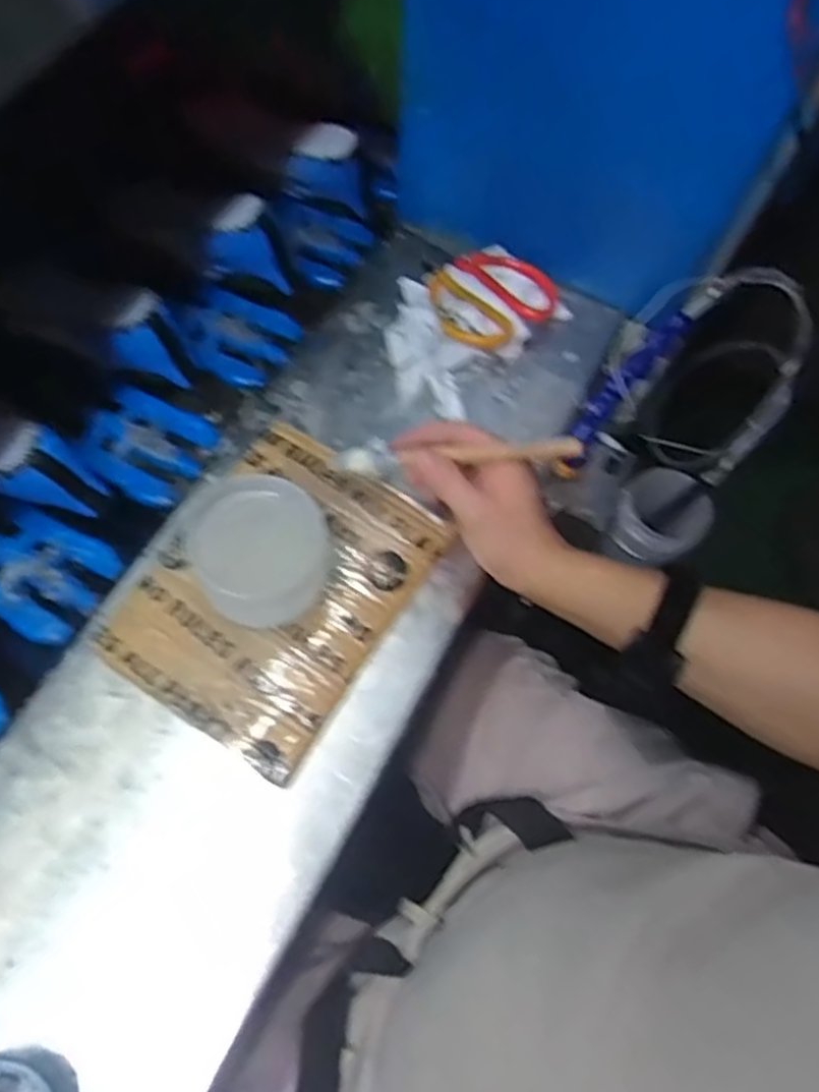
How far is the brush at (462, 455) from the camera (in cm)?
51.7
